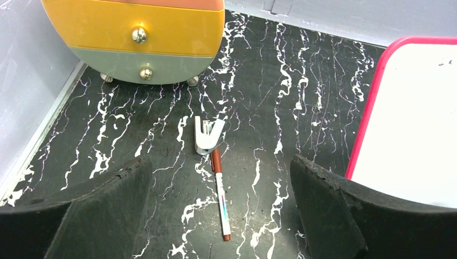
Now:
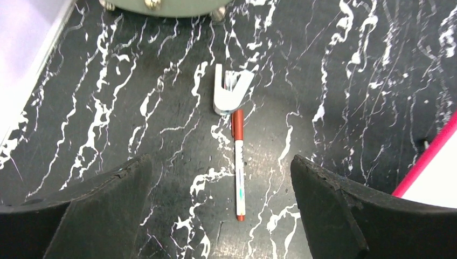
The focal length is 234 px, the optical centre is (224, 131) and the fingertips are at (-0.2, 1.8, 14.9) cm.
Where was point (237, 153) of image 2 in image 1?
[218, 183]
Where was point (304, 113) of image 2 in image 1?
[267, 148]
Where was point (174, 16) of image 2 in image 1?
[159, 84]
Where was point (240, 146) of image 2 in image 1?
[220, 177]
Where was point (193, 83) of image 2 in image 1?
[178, 132]
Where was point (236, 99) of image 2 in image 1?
[213, 140]
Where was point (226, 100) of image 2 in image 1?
[205, 142]
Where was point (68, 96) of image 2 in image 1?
[71, 150]
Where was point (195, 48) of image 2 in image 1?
[177, 106]
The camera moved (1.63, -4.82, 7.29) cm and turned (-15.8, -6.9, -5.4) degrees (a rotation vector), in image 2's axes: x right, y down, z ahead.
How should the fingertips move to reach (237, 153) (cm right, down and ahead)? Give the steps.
In image 1: (218, 183)
Lens distortion: small
With the camera's turn undone = (218, 183) rotated by (15.8, 6.9, 5.4) degrees = (244, 118)
Parallax in y = 118 − 153 = -35 px
Pixels from centre = 118 − 131 = -13 px
Depth = (focal length × move down − pixels from centre × move ahead) ÷ parallax = (234 × (-4.82) − (-13) × 7.29) ÷ (-35) = (-1127.88 − (-94.77)) ÷ (-35) = -1033.11 ÷ (-35) = 29.5 cm
Right of the camera = (x − centre x) × depth ÷ focal length = (237 − 224) × 29.5 ÷ 234 = 1.6 cm
Down from the camera = (y − centre y) × depth ÷ focal length = (153 − 131) × 29.5 ÷ 234 = 2.8 cm
From the fingertips = (right, down, depth) − fingertips = (1.6, 2.8, 29.5) − (-0.2, 1.8, 14.9) = (1.8, 1.0, 14.6) cm
Between the fingers? no
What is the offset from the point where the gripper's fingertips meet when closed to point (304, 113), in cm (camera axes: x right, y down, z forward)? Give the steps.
In image 1: (267, 148)
Lens distortion: small
With the camera's turn undone = (267, 148) rotated by (15.8, 6.9, 5.4) degrees = (299, 88)
Parallax in y = 88 − 113 = -25 px
Pixels from centre = 88 − 131 = -43 px
Depth = (focal length × move down − pixels from centre × move ahead) ÷ parallax = (234 × (-4.82) − (-43) × 7.29) ÷ (-25) = (-1127.88 − (-313.47)) ÷ (-25) = -814.41 ÷ (-25) = 32.6 cm
Right of the camera = (x − centre x) × depth ÷ focal length = (304 − 224) × 32.6 ÷ 234 = 11.1 cm
Down from the camera = (y − centre y) × depth ÷ focal length = (113 − 131) × 32.6 ÷ 234 = -2.5 cm
From the fingertips = (right, down, depth) − fingertips = (11.1, -2.5, 32.6) − (-0.2, 1.8, 14.9) = (11.3, -4.3, 17.7) cm
Between the fingers? no
